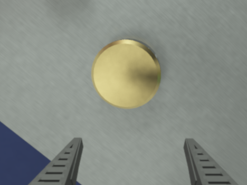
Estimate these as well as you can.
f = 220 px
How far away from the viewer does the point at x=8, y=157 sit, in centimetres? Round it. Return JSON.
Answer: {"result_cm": 142}
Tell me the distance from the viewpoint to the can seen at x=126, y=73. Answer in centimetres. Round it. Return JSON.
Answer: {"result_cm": 26}
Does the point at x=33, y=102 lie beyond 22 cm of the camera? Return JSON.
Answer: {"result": true}
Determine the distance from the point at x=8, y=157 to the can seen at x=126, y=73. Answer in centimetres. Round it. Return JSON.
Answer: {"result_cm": 144}
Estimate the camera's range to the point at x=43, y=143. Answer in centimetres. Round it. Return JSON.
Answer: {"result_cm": 35}
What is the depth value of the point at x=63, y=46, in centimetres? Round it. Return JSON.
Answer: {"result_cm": 30}
